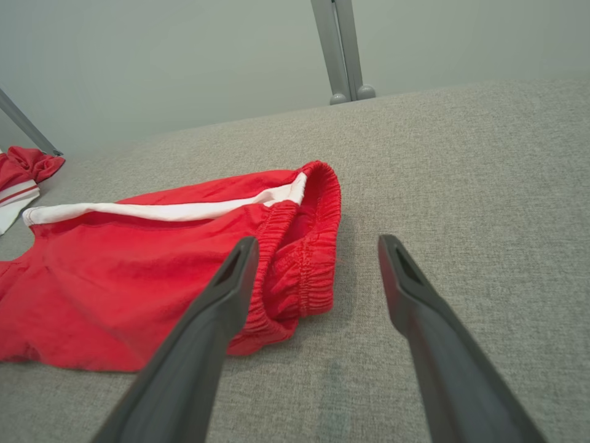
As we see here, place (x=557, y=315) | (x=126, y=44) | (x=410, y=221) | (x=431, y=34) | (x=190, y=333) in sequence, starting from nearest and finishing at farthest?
(x=190, y=333)
(x=557, y=315)
(x=410, y=221)
(x=431, y=34)
(x=126, y=44)

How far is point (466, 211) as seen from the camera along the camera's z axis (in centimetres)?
19.6

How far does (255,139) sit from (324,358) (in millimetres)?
255

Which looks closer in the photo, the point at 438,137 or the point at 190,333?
the point at 190,333

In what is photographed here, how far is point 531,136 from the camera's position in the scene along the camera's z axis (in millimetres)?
228

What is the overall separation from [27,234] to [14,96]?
77.1cm

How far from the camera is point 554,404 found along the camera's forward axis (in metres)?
0.122

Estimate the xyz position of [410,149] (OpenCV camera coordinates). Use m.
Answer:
(0.099, -0.061, 0.255)

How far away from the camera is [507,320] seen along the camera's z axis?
0.147 meters

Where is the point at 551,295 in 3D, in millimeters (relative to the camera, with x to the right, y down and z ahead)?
(133, 38, 149)

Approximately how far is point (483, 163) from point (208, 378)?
0.237 metres

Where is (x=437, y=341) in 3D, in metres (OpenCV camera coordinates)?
(0.034, 0.028, 0.070)

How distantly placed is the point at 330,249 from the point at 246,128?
26.6 centimetres

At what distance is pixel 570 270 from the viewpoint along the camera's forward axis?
0.505 ft

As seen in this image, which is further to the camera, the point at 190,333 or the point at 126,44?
the point at 126,44

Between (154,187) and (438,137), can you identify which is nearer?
(438,137)

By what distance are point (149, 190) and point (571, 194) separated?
368 millimetres

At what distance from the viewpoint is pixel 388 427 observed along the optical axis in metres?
0.135

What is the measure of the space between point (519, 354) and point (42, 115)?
1160 millimetres

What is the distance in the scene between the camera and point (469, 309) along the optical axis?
156 millimetres

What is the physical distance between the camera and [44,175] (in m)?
0.460

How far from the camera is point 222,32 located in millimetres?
611

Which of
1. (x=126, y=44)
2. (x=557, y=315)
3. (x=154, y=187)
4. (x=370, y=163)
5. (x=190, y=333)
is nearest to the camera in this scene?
(x=190, y=333)
